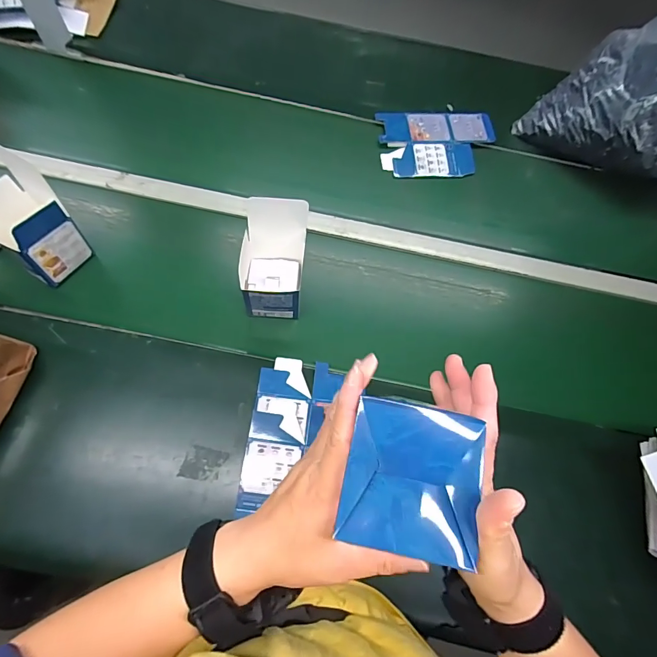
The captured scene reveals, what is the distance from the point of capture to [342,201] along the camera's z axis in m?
0.718

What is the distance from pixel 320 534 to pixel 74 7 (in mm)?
1091

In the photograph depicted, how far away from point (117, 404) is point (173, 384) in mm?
79

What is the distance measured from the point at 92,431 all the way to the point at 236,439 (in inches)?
7.75

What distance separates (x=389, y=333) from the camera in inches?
26.27

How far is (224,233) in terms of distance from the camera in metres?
0.692

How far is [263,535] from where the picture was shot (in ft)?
0.821

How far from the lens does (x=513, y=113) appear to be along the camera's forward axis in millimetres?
800

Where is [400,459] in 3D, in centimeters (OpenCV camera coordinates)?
(4.4, 8.0, 24.0)

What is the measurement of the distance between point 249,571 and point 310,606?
0.472ft

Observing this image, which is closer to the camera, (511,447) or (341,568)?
(341,568)

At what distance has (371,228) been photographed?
2.316ft

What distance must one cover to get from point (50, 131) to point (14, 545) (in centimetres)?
68.5

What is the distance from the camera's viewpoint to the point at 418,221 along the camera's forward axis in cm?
72.1

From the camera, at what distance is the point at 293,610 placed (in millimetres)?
339

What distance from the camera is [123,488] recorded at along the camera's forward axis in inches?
20.08

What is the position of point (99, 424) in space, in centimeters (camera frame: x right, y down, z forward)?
(-31.7, 13.3, 54.4)

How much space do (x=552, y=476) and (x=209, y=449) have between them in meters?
0.491

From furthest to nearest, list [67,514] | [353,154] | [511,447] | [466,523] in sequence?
1. [353,154]
2. [511,447]
3. [67,514]
4. [466,523]

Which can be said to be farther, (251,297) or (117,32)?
(117,32)

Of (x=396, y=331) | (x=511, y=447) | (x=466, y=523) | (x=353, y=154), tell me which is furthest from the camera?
(x=353, y=154)

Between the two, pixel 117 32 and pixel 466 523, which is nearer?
pixel 466 523

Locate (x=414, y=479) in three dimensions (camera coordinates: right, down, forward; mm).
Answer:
(52, 91, 238)
